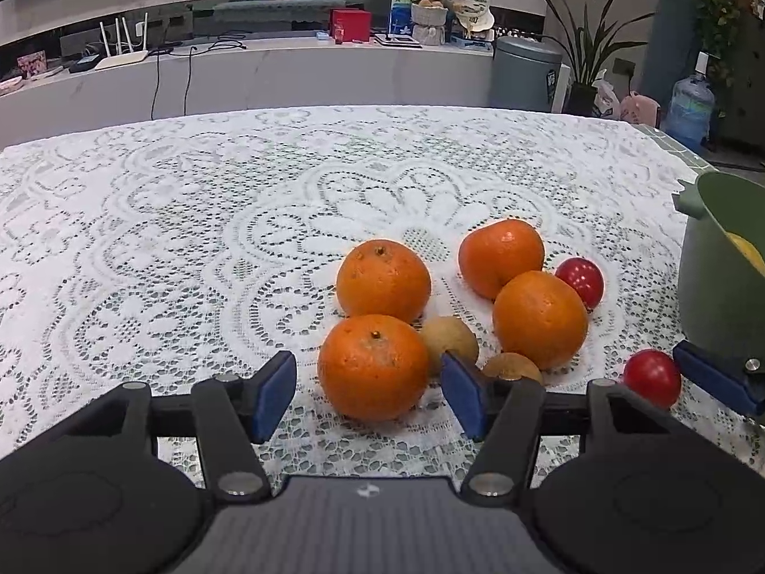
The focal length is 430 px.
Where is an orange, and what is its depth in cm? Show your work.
Pixel: (373, 360)
Edges: (318, 368), (429, 368)
Apparent size = 429 - 318 = 111 px
Actual size ~ 4.2 cm
Depth = focal length * actual size / apparent size = 430 * 4.2 / 111 = 16.3 cm
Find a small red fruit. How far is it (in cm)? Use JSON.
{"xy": [576, 271], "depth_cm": 21.7}
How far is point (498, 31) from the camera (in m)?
1.63
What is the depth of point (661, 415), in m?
0.07
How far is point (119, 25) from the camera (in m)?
1.27
